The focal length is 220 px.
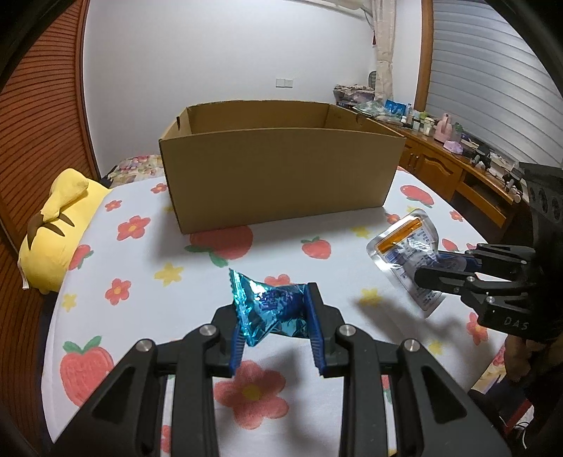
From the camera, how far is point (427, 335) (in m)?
0.16

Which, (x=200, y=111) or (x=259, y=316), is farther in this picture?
(x=200, y=111)

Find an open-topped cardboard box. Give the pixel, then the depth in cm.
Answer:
(281, 172), 22.9 cm

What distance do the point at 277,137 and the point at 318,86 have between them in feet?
7.10

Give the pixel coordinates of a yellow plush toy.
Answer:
[59, 225]

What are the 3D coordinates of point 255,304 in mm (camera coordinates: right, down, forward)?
(-11, 33, 97)

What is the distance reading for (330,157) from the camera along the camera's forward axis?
0.23 m

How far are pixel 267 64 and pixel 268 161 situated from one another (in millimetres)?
1982

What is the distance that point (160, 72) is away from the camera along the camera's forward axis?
126.8cm

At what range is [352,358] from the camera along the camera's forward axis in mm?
63

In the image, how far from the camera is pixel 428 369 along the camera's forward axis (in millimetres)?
50

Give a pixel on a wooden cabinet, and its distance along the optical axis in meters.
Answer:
(450, 168), 0.968 meters

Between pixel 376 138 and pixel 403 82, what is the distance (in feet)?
6.75

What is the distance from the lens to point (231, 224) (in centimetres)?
26.0

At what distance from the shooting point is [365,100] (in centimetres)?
172.1

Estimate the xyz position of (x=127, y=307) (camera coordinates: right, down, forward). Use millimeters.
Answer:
(-150, 74, 166)

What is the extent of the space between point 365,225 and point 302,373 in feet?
0.69

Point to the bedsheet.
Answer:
(318, 278)

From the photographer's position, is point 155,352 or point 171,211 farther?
point 171,211

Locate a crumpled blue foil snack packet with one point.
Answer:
[272,309]

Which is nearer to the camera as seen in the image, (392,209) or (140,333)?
(140,333)

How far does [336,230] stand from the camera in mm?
272
